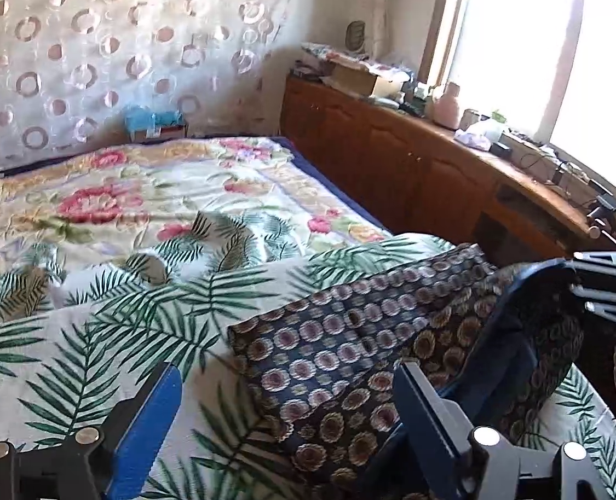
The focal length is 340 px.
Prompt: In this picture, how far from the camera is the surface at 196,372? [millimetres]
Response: 201 mm

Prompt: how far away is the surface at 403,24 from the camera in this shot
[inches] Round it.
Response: 63 in

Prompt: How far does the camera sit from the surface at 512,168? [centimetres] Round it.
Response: 121 cm

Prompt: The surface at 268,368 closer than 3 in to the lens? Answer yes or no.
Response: no

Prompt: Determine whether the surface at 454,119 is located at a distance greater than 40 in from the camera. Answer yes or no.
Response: yes

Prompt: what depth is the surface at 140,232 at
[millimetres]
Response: 706 mm

